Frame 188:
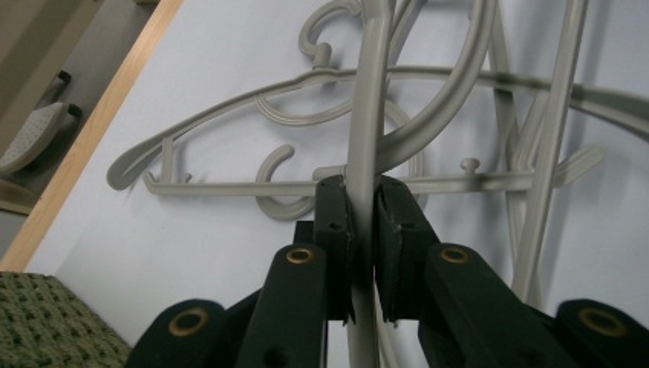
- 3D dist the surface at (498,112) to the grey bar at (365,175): 151 mm
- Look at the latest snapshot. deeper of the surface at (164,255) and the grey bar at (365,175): the surface at (164,255)
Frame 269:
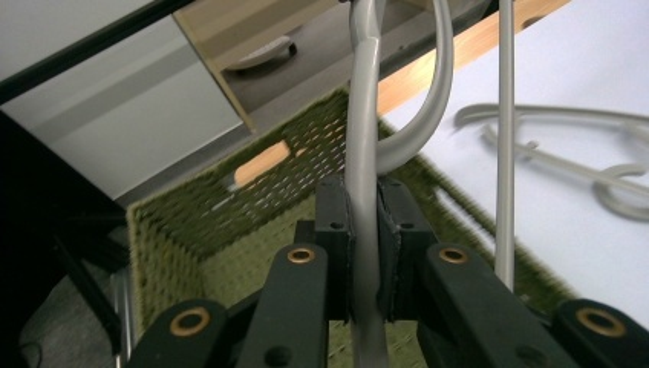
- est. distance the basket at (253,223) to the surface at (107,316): 1013 mm
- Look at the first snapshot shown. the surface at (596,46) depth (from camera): 207 mm
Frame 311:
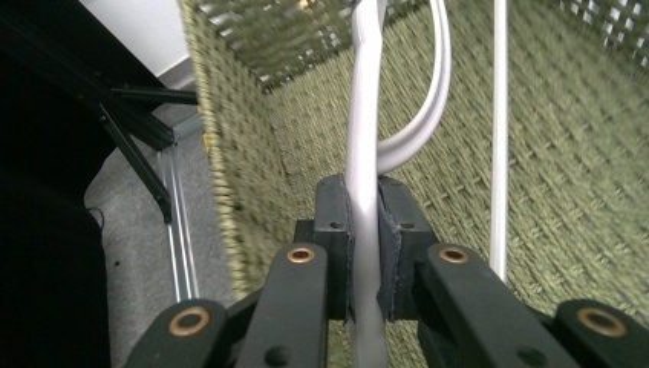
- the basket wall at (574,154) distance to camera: 213 mm
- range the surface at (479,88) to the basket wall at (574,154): 80 mm
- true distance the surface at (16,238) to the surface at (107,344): 416 mm
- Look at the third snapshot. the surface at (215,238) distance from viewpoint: 1060 mm
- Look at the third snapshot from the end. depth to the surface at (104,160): 368 mm
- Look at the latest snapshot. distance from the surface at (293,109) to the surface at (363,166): 223 mm
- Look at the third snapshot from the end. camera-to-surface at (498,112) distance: 206 mm
